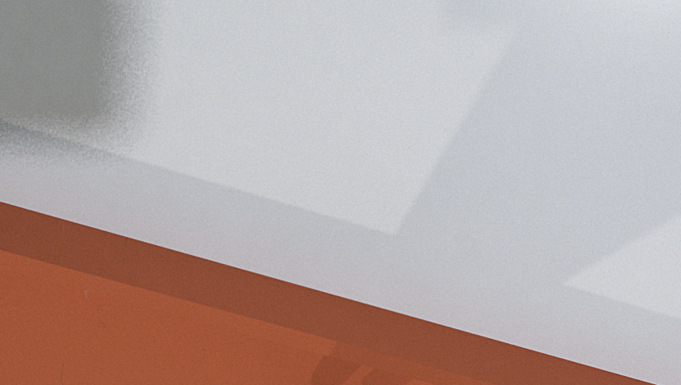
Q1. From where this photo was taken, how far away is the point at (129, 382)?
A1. 14.8 centimetres.

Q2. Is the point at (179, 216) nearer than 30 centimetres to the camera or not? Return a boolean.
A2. True

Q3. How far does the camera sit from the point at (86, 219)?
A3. 13.4 centimetres.

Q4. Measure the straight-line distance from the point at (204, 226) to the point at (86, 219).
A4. 2.8 centimetres.

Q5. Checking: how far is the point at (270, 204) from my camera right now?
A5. 13.2 centimetres.

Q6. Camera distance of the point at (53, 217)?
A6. 13.4 centimetres.

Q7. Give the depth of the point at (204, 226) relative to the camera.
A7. 13.4 centimetres.

